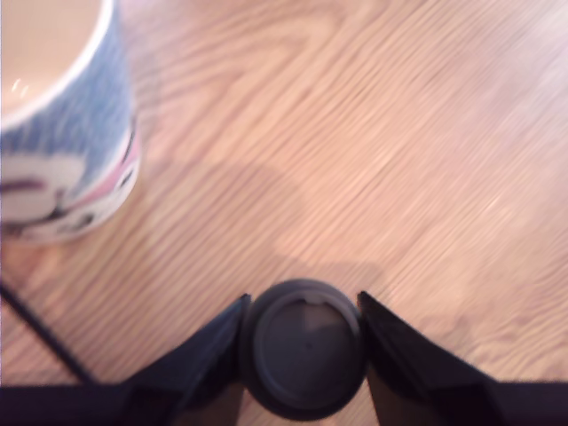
Tell me the distance between the camera and the grey coffee capsule at (304, 349). A rough figure will do. Say it as you would aloud.
four inches
I want to know how far the blue coffee cup at (63, 134) is from the camera. A rough figure will do. Say it as you would aloud.
four inches
please estimate depth for the spot at (23, 132)
A rough figure will do. Say it as you would aloud.
three inches
Say the depth of the spot at (14, 136). A rough figure will do. Say it as you would aloud.
three inches
Tell me the distance between the camera and the spot at (378, 48). A rough figure will do. Say it as you would aloud.
eight inches
